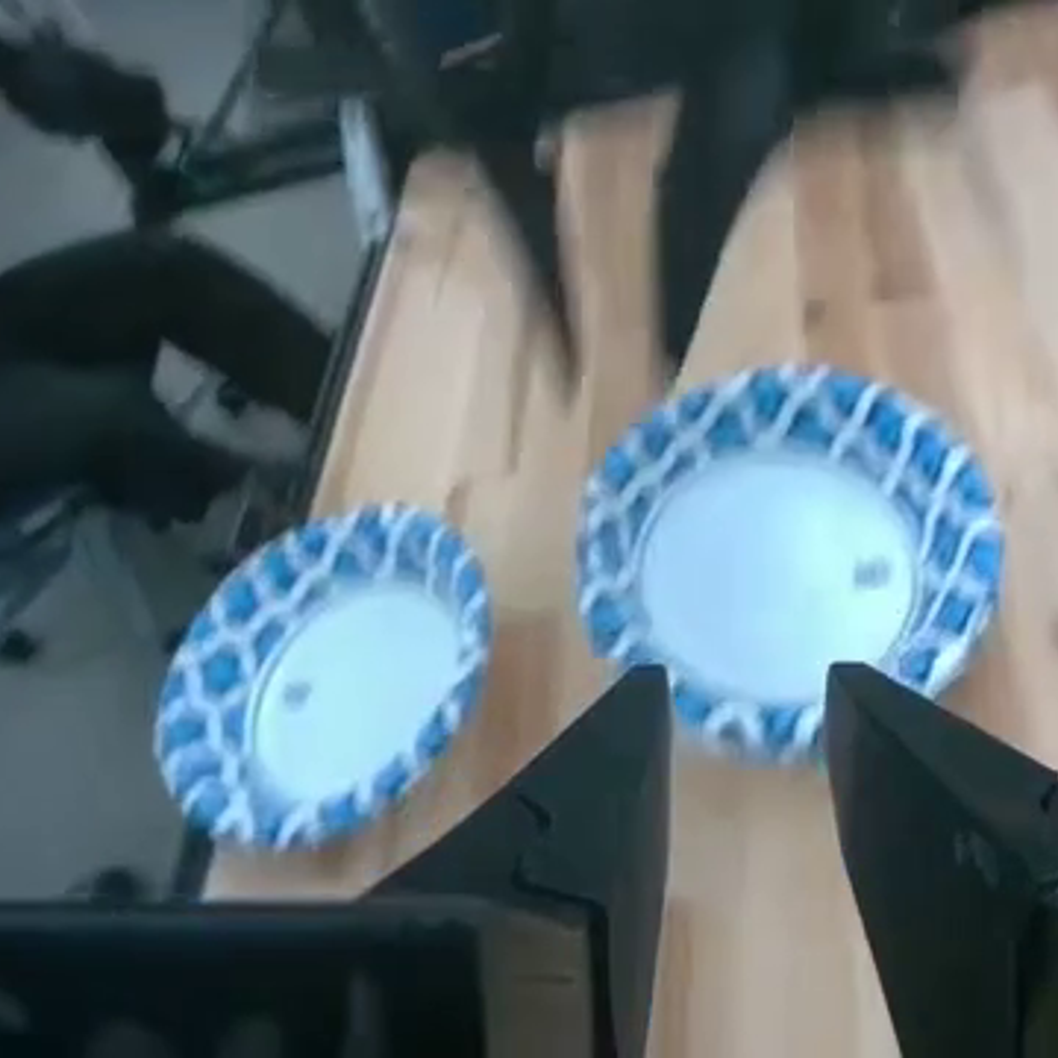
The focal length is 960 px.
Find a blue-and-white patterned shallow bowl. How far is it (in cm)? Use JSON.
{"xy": [321, 686], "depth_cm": 52.1}
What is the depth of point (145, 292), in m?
1.57
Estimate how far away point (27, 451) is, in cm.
139.0
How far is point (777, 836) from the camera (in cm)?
41.2
